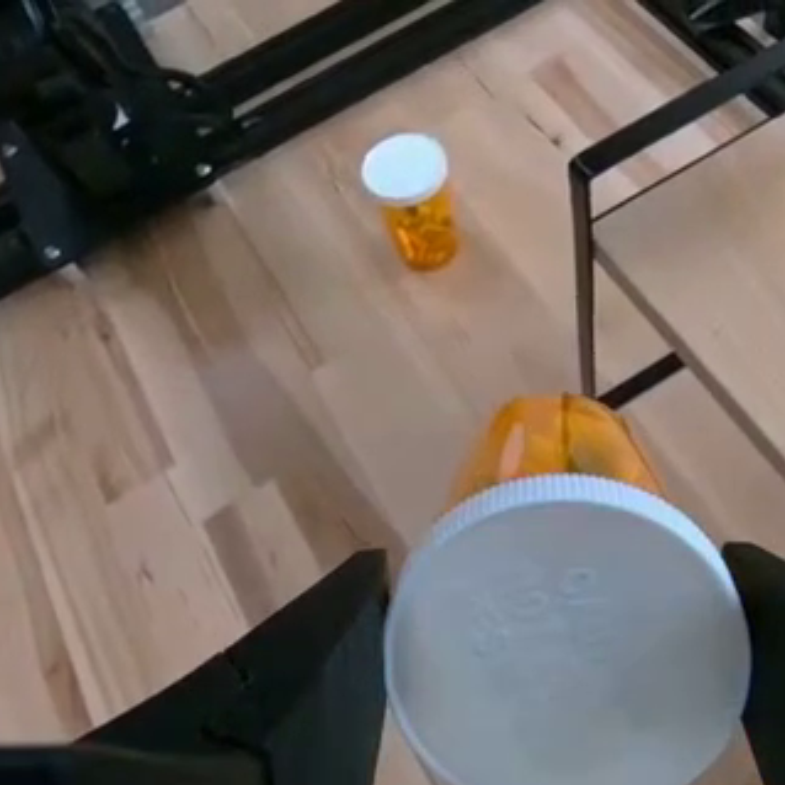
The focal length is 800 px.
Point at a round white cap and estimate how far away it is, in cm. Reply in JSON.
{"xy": [407, 158], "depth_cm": 42.3}
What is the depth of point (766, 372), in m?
0.251
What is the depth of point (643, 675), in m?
0.095
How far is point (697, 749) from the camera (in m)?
0.096
